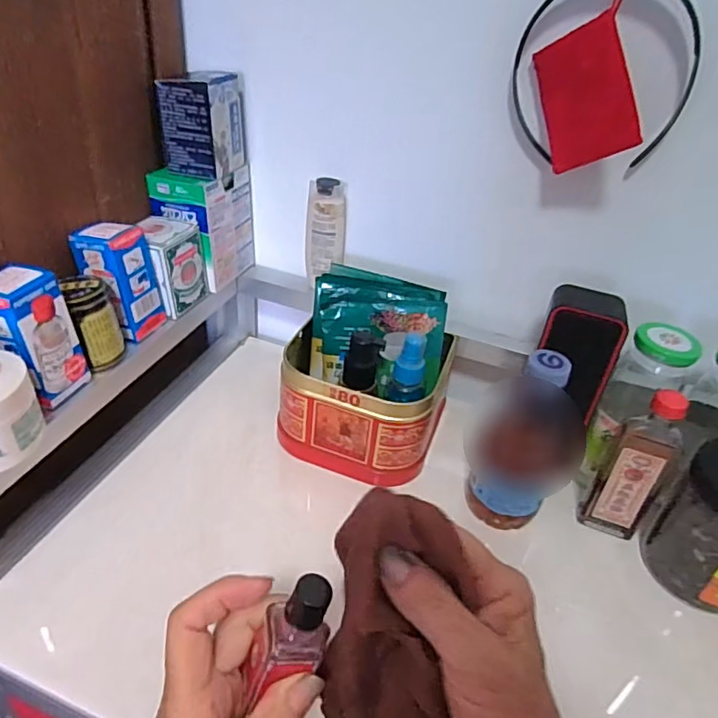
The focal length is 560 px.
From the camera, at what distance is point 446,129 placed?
0.49 m

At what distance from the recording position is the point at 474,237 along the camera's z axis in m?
0.53

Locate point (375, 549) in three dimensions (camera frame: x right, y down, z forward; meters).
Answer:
(0.007, 0.084, 0.247)

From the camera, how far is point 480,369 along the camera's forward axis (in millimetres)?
635

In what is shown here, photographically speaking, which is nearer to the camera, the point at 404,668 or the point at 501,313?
the point at 404,668

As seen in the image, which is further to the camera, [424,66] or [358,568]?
[424,66]

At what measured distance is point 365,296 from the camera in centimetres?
52.2

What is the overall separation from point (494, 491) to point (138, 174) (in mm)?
425

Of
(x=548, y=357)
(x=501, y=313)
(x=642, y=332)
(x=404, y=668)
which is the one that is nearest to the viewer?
(x=404, y=668)

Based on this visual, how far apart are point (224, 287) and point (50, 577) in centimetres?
30.2

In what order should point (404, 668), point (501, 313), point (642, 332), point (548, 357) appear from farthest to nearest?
point (501, 313) > point (642, 332) > point (548, 357) > point (404, 668)

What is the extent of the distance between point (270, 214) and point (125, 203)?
149 millimetres

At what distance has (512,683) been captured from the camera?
224 millimetres

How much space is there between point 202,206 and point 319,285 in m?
0.13

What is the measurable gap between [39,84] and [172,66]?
0.16 metres

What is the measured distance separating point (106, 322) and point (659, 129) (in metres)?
0.46

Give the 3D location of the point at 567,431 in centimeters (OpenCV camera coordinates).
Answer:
(16.4, 5.7, 44.0)

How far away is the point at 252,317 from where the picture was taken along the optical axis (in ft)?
2.19

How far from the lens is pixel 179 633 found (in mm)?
249

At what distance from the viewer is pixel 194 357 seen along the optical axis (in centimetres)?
63.4

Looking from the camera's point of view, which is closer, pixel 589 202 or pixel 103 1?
pixel 103 1

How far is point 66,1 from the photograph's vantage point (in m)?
0.39

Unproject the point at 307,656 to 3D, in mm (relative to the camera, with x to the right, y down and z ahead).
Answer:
(-23, 132, 250)
